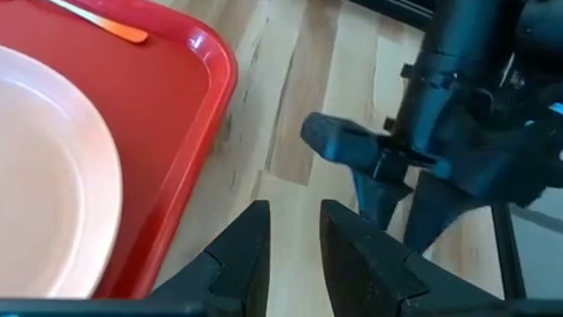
[INFO] greater camera distance (the point at column 365, row 54, the point at column 163, row 179): The point at column 365, row 54
[INFO] sensor-to-point at column 508, row 111 distance: 232 mm
[INFO] shallower of the point at column 72, row 114 and the point at column 116, row 41: The point at column 72, row 114
[INFO] Euclidean the point at column 365, row 54–the point at column 324, row 146: 259 mm
[INFO] range to the point at column 540, row 175: 228 mm
[INFO] d(the point at column 116, row 41, the point at column 508, row 111): 319 mm
[INFO] the point at column 324, row 146 depth from viewpoint: 249 mm
